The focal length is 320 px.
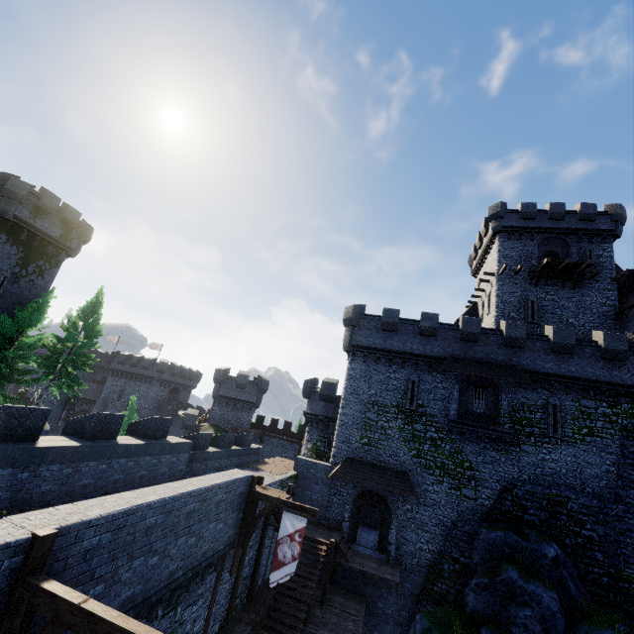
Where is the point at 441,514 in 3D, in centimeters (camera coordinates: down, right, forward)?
(1320, 830, 2117)

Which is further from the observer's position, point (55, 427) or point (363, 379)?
point (55, 427)

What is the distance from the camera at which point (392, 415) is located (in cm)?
2395

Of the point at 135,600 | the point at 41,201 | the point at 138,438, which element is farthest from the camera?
the point at 41,201

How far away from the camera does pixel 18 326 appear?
24.0 metres

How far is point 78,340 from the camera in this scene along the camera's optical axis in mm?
30172

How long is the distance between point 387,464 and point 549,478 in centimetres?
1021

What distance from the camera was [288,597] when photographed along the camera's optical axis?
1688 centimetres

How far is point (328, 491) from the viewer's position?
23.1m

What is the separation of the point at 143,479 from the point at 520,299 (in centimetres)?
3261

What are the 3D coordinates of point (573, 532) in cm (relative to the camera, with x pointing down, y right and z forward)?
(1288, 1531, 1895)

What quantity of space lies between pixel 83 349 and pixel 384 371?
27299mm

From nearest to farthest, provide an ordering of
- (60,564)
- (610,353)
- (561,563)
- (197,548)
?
1. (60,564)
2. (197,548)
3. (561,563)
4. (610,353)

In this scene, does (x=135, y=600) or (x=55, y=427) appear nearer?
(x=135, y=600)

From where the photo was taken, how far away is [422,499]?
21703 millimetres

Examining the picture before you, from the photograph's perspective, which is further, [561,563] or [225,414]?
[225,414]

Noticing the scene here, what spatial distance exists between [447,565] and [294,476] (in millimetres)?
10989

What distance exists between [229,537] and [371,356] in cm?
1611

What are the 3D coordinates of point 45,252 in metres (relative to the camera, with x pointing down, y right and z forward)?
(-6.29, -26.36, 30.73)

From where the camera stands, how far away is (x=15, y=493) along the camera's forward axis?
8.75 meters

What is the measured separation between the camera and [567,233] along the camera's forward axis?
31.0 m

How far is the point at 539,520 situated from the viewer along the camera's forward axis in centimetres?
1950

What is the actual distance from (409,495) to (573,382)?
1367 cm
